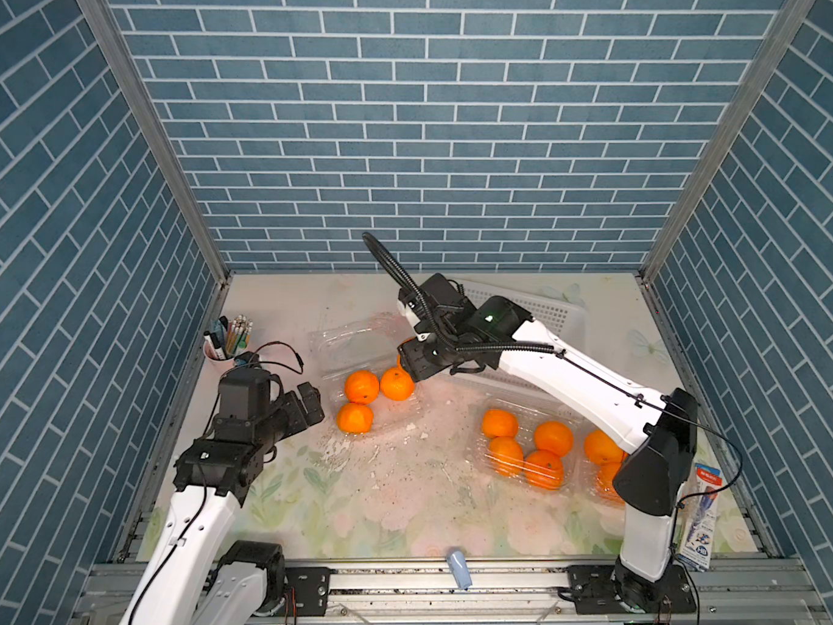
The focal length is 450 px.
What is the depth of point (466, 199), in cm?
109.0
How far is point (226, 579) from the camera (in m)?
0.61
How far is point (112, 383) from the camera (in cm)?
82.9
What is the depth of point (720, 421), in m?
1.00
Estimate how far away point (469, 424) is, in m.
0.95
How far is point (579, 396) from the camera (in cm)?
50.5
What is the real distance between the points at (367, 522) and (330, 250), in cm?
69.6
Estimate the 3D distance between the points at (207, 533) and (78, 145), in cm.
67.2
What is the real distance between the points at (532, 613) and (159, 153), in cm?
114.7
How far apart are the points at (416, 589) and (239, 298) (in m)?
0.81
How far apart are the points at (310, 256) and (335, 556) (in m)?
0.75
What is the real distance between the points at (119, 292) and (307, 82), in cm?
54.1
